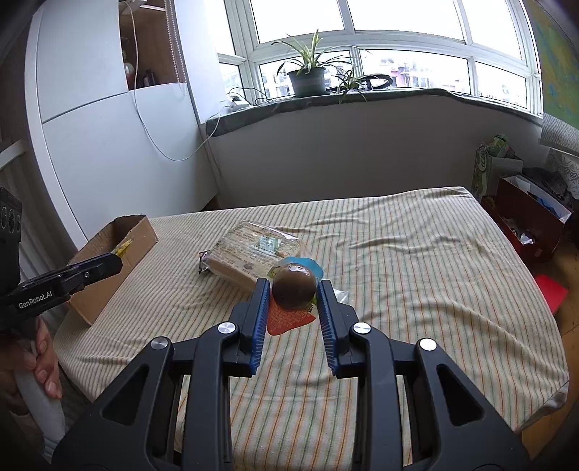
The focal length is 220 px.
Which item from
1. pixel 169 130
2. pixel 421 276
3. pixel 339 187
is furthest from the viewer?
pixel 339 187

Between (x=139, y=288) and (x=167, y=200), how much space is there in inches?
17.39

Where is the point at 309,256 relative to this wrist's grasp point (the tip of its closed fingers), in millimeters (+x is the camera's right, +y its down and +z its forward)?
(24, 0, 168)

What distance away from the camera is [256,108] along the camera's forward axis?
2.343 ft

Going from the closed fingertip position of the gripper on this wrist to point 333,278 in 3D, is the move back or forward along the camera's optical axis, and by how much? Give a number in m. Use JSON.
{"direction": "forward", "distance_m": 0.131}

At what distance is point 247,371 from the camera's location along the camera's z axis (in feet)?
0.209

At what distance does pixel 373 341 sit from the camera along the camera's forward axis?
0.068 m

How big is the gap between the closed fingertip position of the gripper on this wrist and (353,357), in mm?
67

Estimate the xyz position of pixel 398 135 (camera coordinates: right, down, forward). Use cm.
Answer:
(37.4, -32.3, 65.6)

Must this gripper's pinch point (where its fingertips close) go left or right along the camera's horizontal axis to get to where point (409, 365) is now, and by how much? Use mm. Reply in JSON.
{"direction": "right", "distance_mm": 41}

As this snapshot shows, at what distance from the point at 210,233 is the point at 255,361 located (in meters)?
0.361

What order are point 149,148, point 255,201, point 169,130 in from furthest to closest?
point 255,201 → point 169,130 → point 149,148

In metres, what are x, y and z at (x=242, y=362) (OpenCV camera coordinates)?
(-0.016, 0.045, 0.064)

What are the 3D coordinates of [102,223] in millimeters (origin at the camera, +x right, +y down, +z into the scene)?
(-474, -14, 413)

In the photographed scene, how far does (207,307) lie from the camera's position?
252 mm

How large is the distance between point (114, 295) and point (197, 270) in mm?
180

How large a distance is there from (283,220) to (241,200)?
609 mm

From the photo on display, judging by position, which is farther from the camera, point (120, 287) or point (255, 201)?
point (255, 201)

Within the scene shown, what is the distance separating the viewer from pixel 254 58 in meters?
1.173

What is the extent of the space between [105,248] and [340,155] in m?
0.777

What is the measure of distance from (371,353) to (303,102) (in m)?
0.770

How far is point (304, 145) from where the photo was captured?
2.466 ft

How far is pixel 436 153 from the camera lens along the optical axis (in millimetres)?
653

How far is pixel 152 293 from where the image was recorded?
0.935ft

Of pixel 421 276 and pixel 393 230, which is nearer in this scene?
pixel 421 276

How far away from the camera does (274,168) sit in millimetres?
826

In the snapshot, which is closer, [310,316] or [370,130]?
[310,316]
